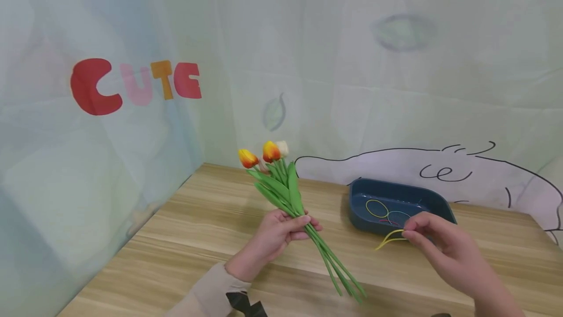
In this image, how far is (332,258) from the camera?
1.151 ft

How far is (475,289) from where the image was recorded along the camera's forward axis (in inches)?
9.55

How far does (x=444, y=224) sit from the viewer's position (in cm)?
26.8

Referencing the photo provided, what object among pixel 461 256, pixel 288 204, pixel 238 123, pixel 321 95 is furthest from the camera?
pixel 238 123

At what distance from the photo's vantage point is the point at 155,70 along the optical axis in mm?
458

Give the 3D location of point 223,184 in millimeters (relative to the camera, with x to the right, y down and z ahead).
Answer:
(-198, 87, 642)

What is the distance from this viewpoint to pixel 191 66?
0.526 metres

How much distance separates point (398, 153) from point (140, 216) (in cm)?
66.7

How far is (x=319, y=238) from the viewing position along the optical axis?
36.2 cm

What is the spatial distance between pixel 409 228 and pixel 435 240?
5.0 cm

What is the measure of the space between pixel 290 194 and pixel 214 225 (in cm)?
25.9

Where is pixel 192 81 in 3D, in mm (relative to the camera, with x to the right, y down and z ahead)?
(-251, -220, 552)

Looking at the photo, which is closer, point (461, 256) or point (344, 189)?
point (461, 256)

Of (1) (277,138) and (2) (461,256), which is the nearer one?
(2) (461,256)

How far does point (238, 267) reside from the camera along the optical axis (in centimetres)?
32.3

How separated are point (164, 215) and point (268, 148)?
36.0cm

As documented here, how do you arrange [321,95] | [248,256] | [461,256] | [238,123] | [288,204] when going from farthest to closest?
[238,123] → [321,95] → [288,204] → [248,256] → [461,256]

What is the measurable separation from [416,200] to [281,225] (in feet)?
1.524

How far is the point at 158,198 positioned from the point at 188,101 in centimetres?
29.3

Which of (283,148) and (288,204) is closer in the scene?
(288,204)

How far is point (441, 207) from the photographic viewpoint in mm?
548

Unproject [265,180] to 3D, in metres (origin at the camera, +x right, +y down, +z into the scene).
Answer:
(-0.044, 0.043, 0.381)

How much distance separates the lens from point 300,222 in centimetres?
35.7
